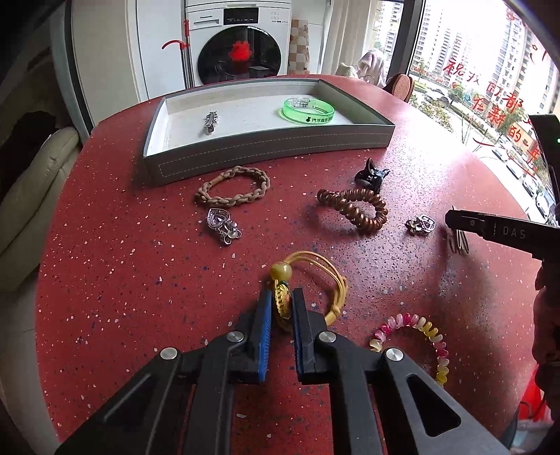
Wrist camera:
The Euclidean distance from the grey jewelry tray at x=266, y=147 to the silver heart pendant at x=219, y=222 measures 9 cm.
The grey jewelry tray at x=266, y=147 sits 20 cm from the camera.
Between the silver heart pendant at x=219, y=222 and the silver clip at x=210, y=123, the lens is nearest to the silver heart pendant.
